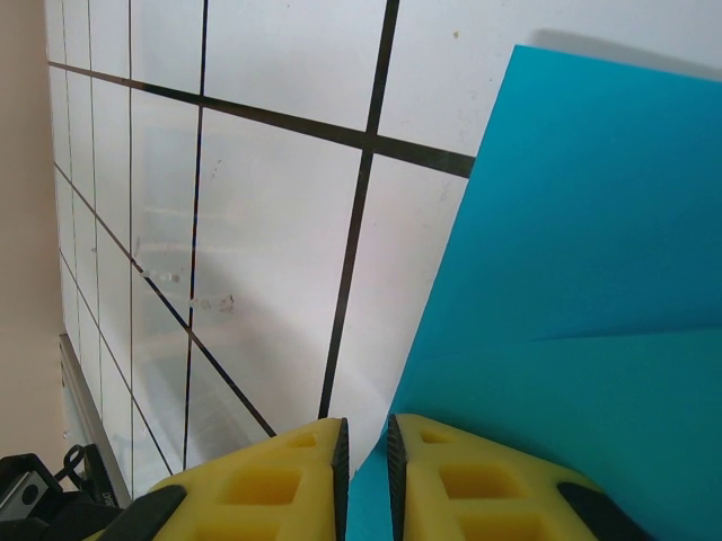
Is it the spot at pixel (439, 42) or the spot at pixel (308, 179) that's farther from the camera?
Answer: spot at pixel (308, 179)
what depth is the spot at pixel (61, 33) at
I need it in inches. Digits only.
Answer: 14.8
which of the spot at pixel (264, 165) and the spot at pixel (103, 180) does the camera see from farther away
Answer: spot at pixel (103, 180)
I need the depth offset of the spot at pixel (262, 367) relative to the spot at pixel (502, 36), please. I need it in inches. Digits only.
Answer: 3.1
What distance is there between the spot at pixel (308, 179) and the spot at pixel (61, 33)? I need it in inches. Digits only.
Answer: 15.6
